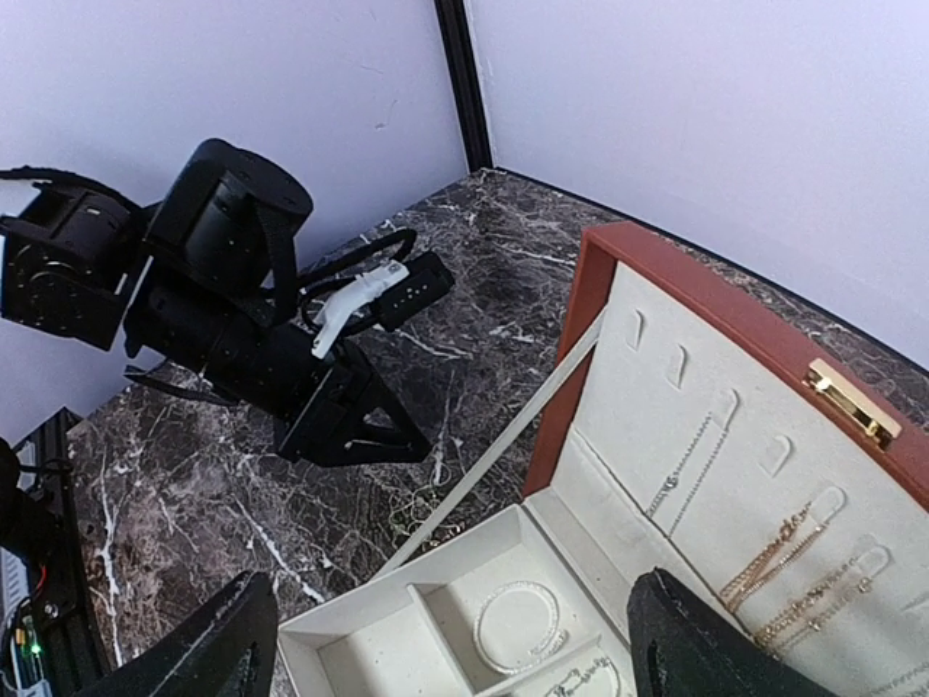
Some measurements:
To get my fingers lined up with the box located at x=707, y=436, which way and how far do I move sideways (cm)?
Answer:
right by 9.8
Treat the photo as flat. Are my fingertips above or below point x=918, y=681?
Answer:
above
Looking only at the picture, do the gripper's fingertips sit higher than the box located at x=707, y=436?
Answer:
no
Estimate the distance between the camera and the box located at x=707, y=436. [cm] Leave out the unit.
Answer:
17.2
